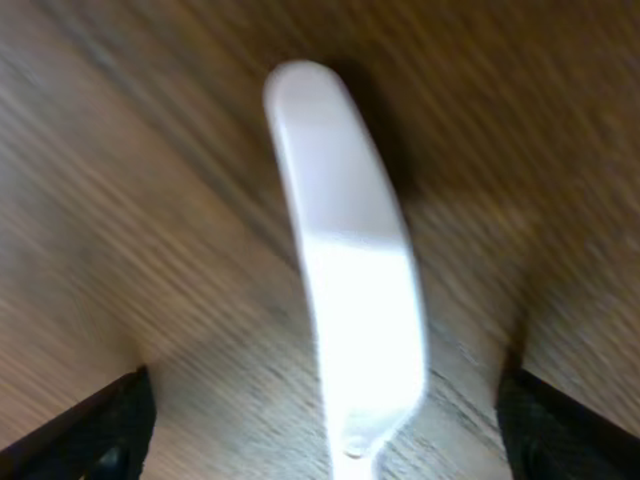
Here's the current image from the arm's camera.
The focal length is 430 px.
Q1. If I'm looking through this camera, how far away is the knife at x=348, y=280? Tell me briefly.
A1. Estimated at 8.4 cm.

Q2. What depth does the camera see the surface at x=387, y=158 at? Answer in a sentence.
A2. I'd estimate 7.6 cm.

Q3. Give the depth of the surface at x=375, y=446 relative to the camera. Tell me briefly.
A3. Roughly 9.9 cm.

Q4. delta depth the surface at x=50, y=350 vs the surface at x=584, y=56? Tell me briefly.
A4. 2.4 cm, approximately.

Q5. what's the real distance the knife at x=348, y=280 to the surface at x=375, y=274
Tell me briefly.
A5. Approximately 0.5 cm.

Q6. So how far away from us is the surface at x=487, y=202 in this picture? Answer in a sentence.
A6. The depth is 7.8 cm.

